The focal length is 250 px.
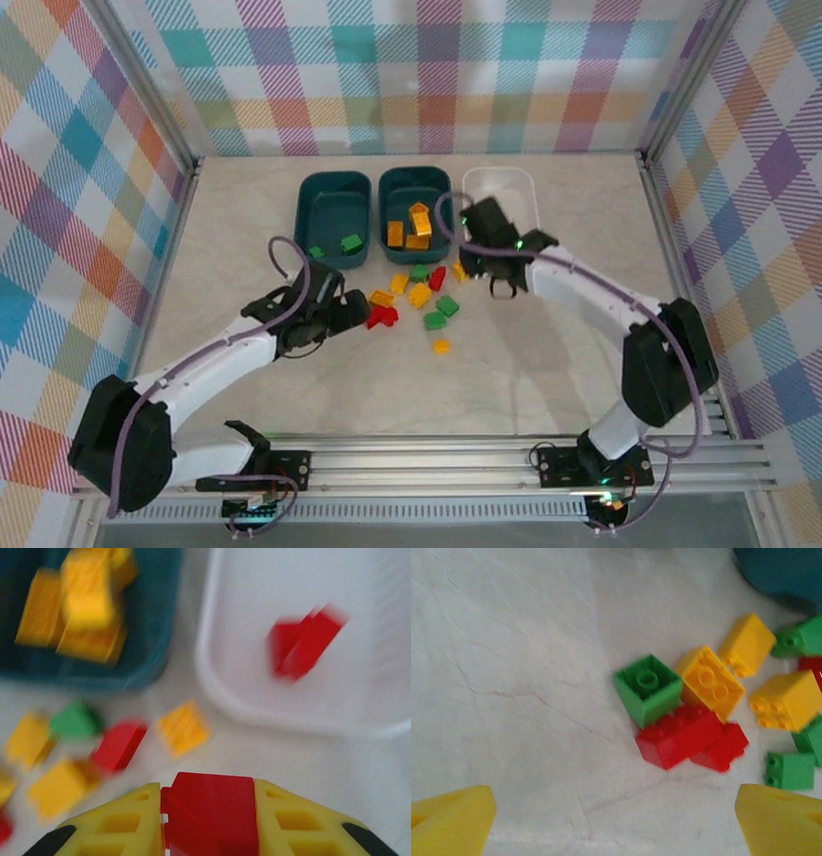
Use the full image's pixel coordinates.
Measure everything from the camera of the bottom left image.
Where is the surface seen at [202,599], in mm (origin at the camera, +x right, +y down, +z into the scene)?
(-1, -104, 252)

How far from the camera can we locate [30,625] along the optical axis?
22.6 centimetres

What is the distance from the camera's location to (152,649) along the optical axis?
0.241 metres

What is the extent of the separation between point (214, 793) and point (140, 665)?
0.183 metres

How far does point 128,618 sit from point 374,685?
9.51 inches

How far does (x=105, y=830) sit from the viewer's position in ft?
0.222

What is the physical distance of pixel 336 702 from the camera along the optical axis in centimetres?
22.6

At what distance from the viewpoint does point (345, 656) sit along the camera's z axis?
233mm

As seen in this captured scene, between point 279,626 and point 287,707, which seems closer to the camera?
point 279,626

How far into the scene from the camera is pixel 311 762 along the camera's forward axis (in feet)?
0.719

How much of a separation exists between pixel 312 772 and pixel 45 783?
0.218m

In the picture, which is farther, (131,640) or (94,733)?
(131,640)

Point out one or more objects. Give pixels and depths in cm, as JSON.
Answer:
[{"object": "white bin", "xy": [212, 679], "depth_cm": 16.9}, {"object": "red brick", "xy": [212, 821], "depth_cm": 7.0}]

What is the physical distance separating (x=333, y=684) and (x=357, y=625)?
64 mm

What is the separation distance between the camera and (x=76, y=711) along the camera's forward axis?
0.666 ft

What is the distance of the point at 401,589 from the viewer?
0.246 metres

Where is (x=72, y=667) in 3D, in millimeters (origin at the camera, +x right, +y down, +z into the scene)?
(-125, -34, 241)
